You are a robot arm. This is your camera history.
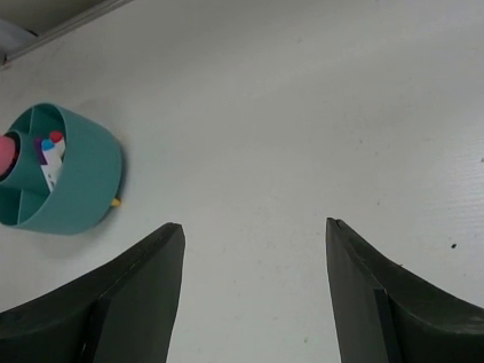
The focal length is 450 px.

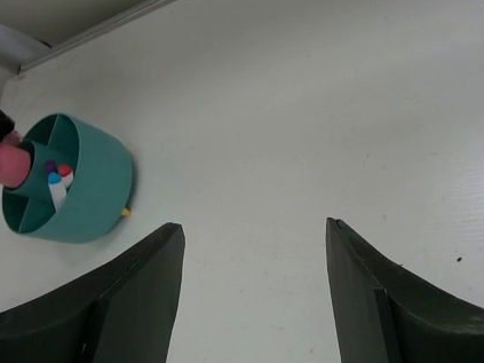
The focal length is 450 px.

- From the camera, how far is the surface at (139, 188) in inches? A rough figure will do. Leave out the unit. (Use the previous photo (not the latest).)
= 22
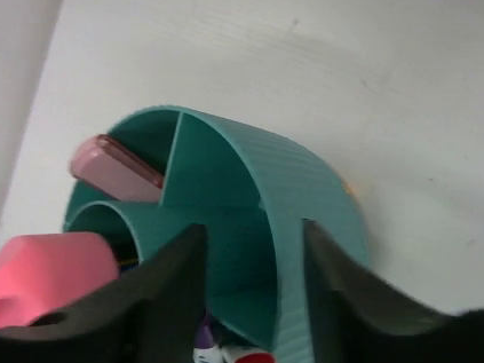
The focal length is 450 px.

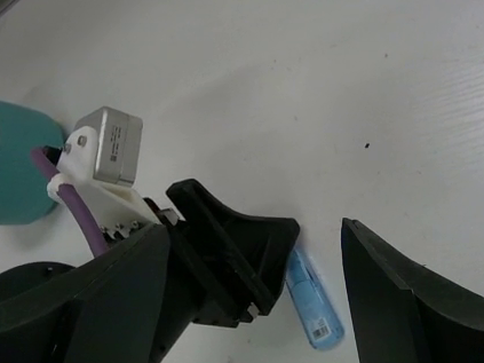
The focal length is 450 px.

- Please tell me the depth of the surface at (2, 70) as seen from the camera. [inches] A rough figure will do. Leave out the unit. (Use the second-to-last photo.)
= 19
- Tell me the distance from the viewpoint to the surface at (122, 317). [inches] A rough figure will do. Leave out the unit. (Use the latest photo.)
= 4
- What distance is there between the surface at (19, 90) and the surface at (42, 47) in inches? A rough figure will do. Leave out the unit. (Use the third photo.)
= 2
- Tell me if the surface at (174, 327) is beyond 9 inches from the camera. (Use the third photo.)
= no
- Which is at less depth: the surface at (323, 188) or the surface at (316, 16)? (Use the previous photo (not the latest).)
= surface at (323, 188)
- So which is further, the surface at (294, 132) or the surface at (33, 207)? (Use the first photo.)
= surface at (33, 207)
